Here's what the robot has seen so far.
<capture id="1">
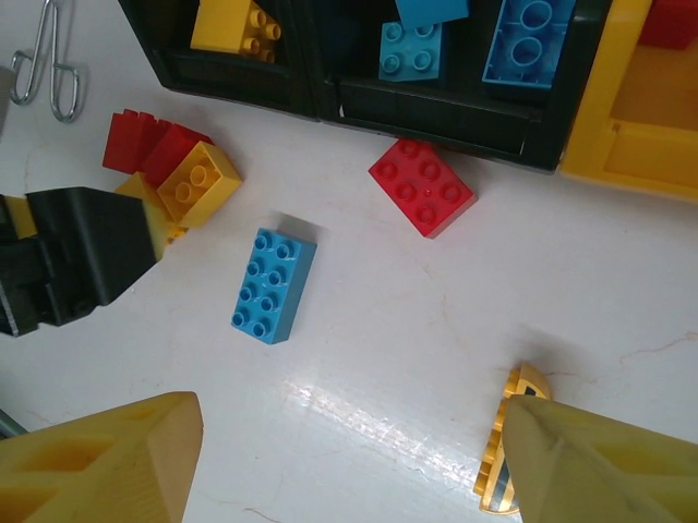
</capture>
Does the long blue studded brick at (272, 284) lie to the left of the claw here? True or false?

true

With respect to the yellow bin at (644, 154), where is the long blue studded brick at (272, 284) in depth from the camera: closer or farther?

farther

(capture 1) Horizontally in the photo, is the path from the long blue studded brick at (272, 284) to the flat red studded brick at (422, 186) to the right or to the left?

right

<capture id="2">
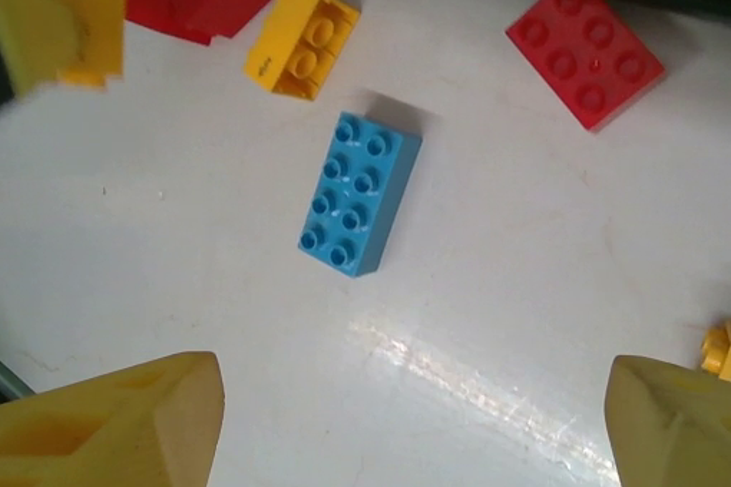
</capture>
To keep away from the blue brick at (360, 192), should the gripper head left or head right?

right

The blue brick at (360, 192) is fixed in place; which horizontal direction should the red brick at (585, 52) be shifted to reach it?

left

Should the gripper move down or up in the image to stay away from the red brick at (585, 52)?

down

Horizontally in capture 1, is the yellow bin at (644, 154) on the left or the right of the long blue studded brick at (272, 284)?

right

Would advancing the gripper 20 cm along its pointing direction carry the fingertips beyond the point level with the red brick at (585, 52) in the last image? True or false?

true

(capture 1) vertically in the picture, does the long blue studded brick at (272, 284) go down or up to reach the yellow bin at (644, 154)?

up

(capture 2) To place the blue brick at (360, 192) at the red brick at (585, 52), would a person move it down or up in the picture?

up

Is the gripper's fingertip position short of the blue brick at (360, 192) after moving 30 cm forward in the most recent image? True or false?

false

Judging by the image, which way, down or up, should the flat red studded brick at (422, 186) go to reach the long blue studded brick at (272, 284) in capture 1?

down

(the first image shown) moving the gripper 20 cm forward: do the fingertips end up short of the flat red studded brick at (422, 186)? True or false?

false

